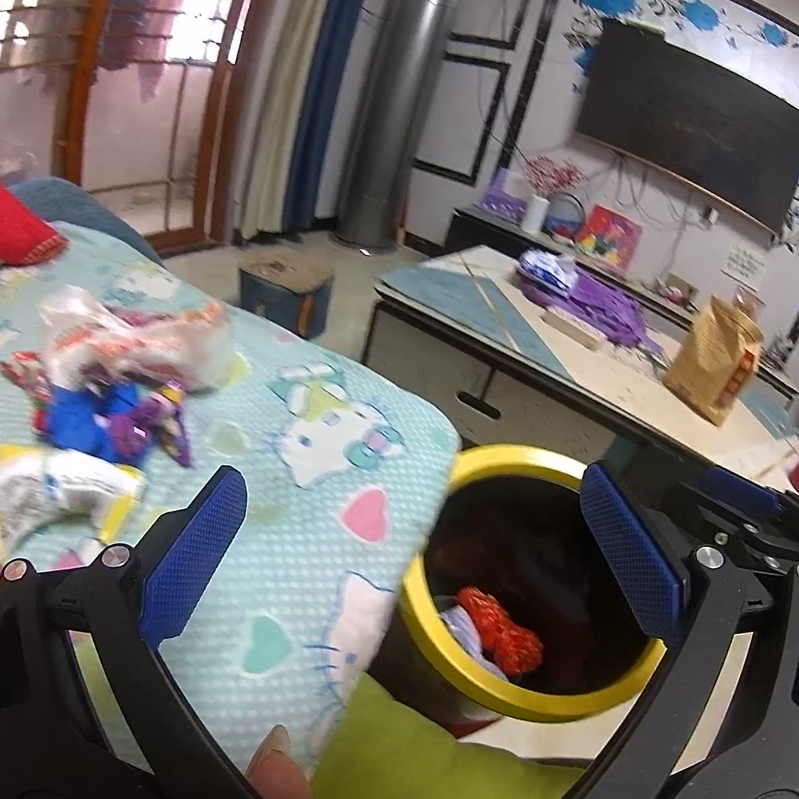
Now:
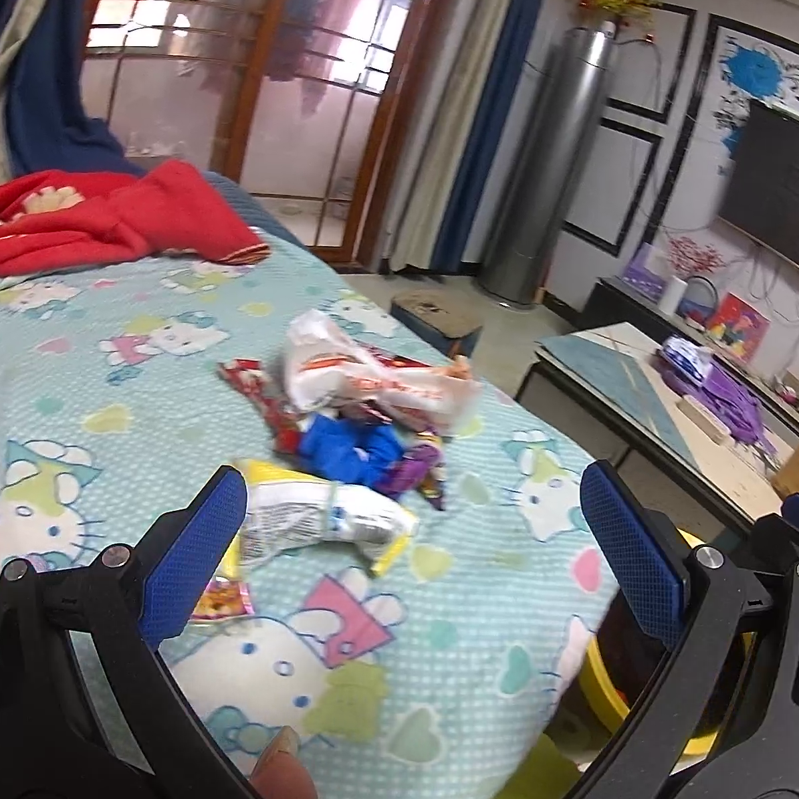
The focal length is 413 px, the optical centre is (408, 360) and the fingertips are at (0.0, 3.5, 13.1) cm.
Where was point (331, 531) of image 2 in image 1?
[52, 501]
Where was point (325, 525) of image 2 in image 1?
[46, 496]
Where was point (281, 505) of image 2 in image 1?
[8, 480]
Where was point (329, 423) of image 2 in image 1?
[68, 395]
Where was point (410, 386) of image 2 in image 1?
[151, 341]
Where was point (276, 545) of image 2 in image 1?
[18, 523]
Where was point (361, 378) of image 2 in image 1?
[105, 344]
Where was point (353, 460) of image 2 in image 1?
[88, 427]
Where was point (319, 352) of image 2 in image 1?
[68, 326]
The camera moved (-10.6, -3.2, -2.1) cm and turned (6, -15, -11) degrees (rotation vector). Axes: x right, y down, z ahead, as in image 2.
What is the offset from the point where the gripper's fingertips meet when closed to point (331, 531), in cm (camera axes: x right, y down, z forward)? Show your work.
Match in image 1: (52, 501)
Lens distortion: too large to triangulate
Depth ~ 19.1 cm
Right of the camera ~ -3.8 cm
Down from the camera ~ 8.5 cm
From the fingertips = (right, down, depth) - fingertips = (-3.8, 8.5, 19.1) - (0.0, 3.5, 13.1) = (-3.8, 5.0, 6.0) cm
If I closed now, would that point be between the fingertips? no
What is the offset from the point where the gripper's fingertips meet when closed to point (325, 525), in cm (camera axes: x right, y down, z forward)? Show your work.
Match in image 1: (46, 496)
Lens distortion: too large to triangulate
Depth ~ 19.1 cm
Right of the camera ~ -4.1 cm
Down from the camera ~ 8.3 cm
From the fingertips = (right, down, depth) - fingertips = (-4.1, 8.3, 19.1) - (0.0, 3.5, 13.1) = (-4.1, 4.8, 6.0) cm
If I closed now, would that point be between the fingertips? no
